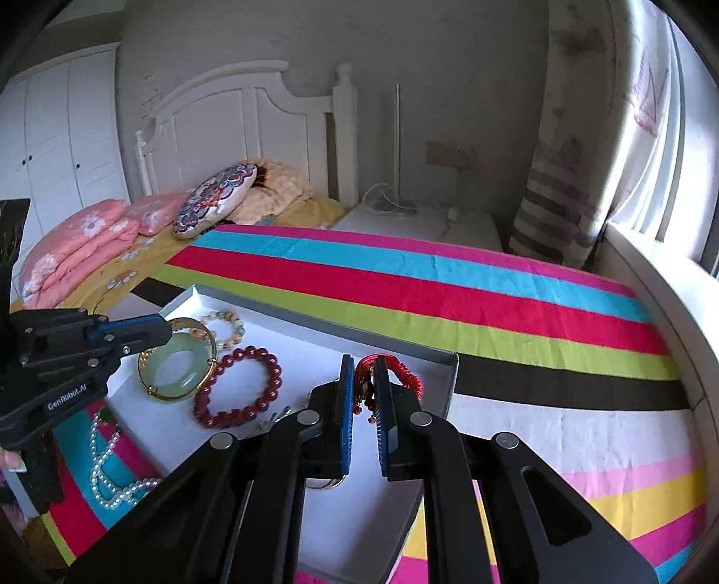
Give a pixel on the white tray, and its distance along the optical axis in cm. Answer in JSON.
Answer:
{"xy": [443, 360], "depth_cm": 19.8}

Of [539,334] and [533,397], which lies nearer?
[533,397]

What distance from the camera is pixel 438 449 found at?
6.1 cm

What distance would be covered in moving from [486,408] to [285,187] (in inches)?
39.41

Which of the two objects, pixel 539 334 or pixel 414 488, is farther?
pixel 539 334

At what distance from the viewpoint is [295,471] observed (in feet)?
0.18

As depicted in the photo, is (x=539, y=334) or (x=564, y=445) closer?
(x=564, y=445)

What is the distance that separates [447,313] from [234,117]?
4.126ft

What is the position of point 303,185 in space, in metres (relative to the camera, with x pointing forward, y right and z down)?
(1.030, -0.231, -0.444)

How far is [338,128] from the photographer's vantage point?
0.89 meters

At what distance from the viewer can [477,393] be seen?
199 millimetres

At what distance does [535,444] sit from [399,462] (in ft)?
0.54

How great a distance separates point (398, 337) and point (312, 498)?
0.526ft

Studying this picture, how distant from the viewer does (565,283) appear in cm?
31.8

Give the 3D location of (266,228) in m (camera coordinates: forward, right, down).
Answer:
(0.479, -0.175, -0.126)

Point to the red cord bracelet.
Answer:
[405,371]

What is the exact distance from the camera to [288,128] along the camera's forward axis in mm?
945

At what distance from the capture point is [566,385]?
0.19m

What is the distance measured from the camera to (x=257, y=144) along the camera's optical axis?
101.9 cm
